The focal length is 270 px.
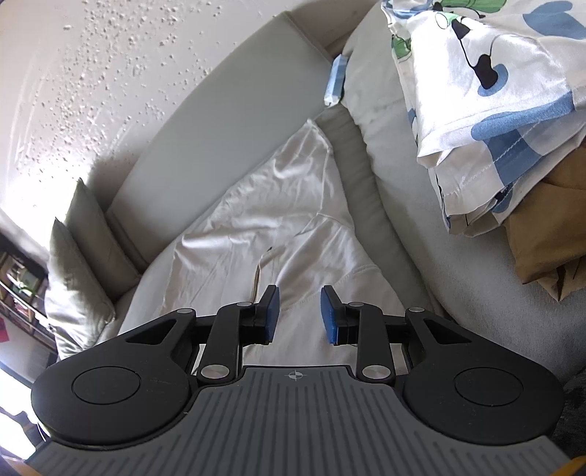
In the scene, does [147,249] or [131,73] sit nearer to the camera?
[131,73]

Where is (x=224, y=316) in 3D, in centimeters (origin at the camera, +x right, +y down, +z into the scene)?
(-2.5, 2.7, 8.5)

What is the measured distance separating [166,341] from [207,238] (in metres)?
0.435

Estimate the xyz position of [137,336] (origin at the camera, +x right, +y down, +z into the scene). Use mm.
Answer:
(-50, 31, 69)

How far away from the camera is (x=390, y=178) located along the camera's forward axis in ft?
0.747

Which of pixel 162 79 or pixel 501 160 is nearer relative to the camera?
pixel 501 160

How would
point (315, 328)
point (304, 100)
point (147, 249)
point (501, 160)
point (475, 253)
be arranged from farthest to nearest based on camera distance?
point (147, 249), point (304, 100), point (315, 328), point (475, 253), point (501, 160)

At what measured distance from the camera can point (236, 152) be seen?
1.871 feet

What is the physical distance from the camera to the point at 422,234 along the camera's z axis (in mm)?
176

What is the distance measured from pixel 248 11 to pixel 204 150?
357 mm

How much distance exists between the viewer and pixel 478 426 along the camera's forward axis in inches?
1.38

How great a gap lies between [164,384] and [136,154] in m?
0.899

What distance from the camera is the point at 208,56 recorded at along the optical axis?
0.541 m

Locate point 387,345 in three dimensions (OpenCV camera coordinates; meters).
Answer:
(0.024, 0.031, 0.068)

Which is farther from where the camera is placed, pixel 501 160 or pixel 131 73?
pixel 131 73

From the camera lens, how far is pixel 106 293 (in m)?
0.852

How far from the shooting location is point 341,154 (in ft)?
1.111

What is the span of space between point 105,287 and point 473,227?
1.123 meters

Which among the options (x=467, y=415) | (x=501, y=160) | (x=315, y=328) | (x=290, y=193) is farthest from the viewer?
(x=290, y=193)

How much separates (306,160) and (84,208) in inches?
37.48

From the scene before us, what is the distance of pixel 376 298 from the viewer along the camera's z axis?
0.574ft

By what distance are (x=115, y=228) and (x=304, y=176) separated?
82.3 cm

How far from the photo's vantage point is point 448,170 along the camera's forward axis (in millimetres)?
116
